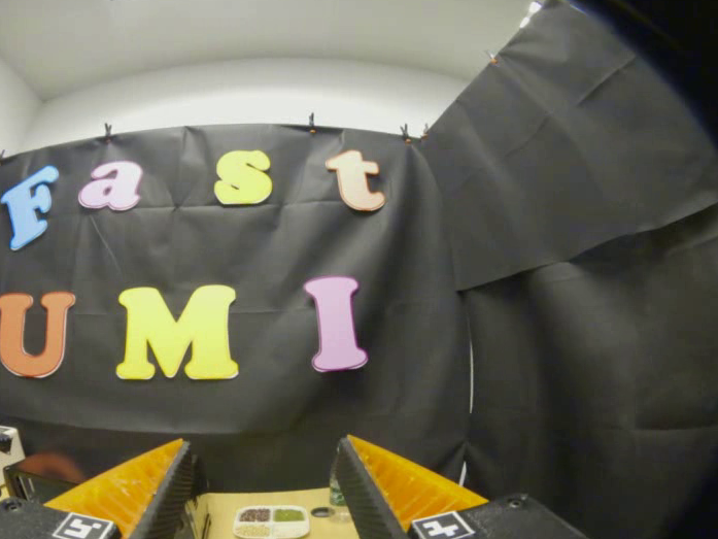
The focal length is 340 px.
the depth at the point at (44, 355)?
0.612 m
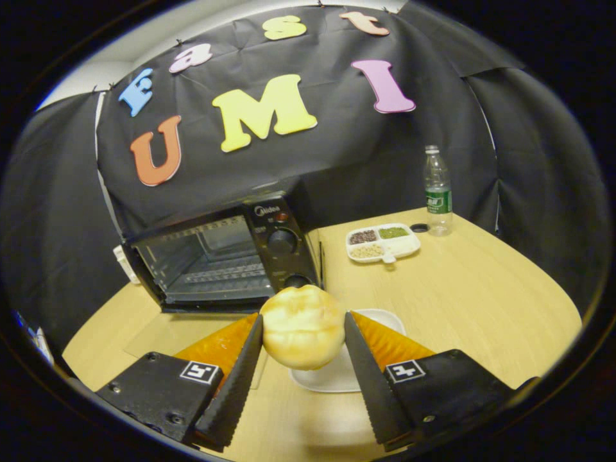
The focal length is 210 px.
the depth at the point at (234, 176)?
0.689 m
